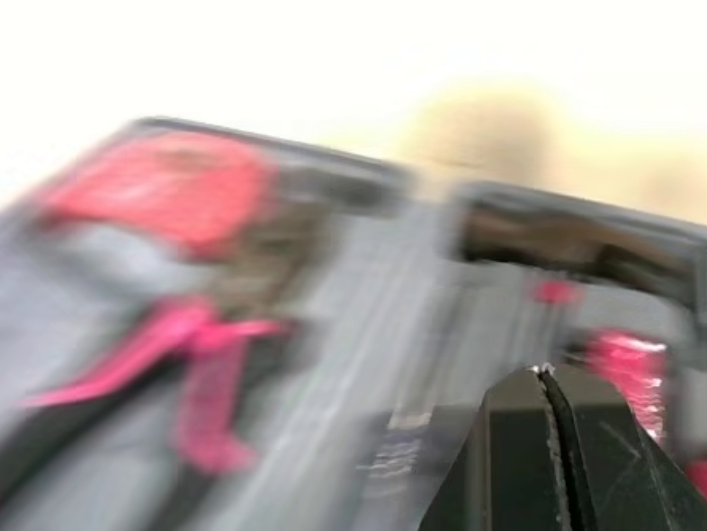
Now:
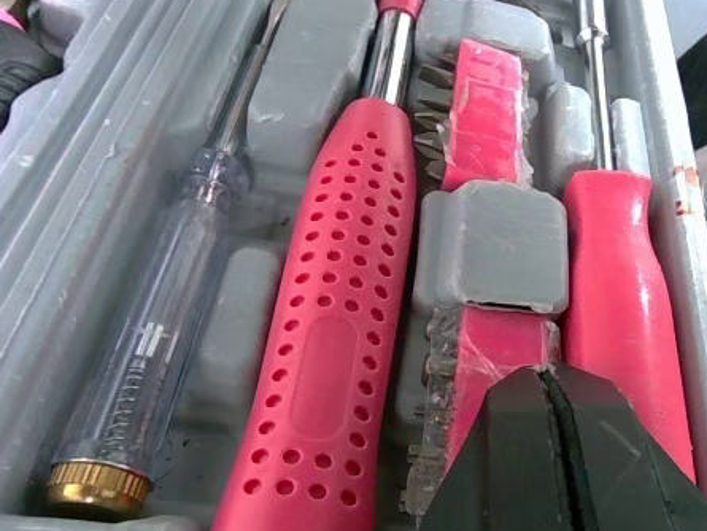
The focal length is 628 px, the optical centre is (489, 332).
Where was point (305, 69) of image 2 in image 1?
[473, 375]
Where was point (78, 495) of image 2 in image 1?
out of view
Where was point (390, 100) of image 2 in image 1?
hidden
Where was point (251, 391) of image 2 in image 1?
out of view
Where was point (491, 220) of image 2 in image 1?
hidden
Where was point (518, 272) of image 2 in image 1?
out of view
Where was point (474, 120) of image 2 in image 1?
hidden
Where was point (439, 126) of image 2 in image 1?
hidden
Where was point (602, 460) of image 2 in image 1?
on the gripper
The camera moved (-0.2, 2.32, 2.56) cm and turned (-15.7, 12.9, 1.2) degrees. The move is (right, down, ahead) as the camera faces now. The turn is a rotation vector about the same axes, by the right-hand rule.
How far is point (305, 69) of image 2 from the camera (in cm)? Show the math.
Match in image 1: (473, 375)
Lens distortion: small
Corrected for the turn = (473, 375) rotated by (15.7, -12.9, -1.2) degrees = (325, 201)
Disparity in y = 201 − 69 = 132 px
Pixels from centre = 201 − 332 = -131 px
Depth = (focal length × move down − pixels from centre × move ahead) / disparity = (628 × 2.32 − (-131) × 2.56) / 132 = (1456.96 − (-335.36)) / 132 = 1792.32 / 132 = 13.6 cm
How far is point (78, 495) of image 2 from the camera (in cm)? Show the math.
Match in image 1: out of view, so can't triangulate
Estimated depth ≈ 8.1 cm
